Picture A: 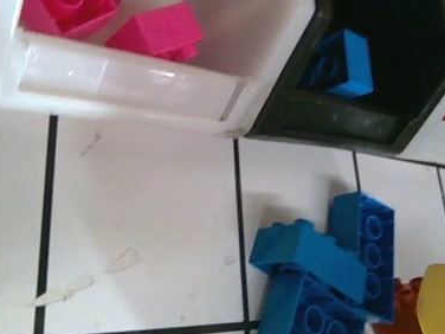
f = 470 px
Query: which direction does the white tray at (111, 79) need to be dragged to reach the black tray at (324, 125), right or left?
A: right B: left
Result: A: right
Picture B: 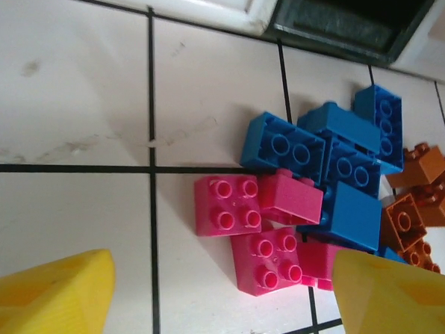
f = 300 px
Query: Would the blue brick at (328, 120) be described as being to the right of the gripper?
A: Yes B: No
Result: A: Yes
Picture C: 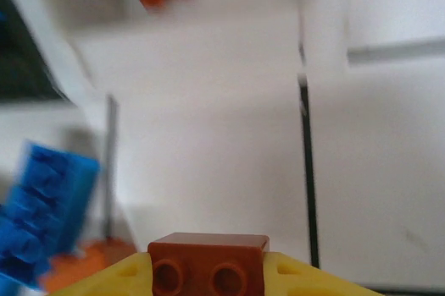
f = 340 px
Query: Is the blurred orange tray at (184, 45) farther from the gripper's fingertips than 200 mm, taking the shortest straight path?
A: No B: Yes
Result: A: No
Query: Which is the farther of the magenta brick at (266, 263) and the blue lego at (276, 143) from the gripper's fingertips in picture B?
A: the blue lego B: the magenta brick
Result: A: the blue lego
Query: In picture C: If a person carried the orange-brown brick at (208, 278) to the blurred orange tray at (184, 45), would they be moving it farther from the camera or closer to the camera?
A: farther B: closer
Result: A: farther
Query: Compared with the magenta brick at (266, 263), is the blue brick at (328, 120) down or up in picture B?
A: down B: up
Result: B: up
